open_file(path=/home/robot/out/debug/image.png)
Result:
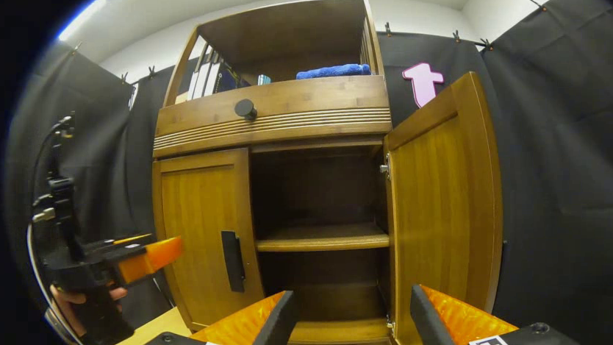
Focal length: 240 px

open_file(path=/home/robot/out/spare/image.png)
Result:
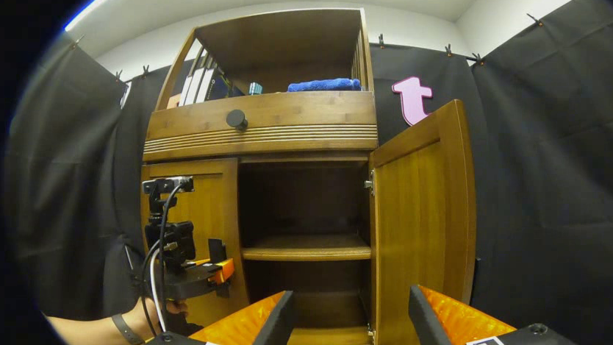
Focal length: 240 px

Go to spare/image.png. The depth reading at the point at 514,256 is 59 cm.
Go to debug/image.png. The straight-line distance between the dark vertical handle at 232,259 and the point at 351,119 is 34 cm.
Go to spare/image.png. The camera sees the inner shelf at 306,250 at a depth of 45 cm.
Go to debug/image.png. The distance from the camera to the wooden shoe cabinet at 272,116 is 40 cm.
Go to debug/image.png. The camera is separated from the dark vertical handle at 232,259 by 37 cm.
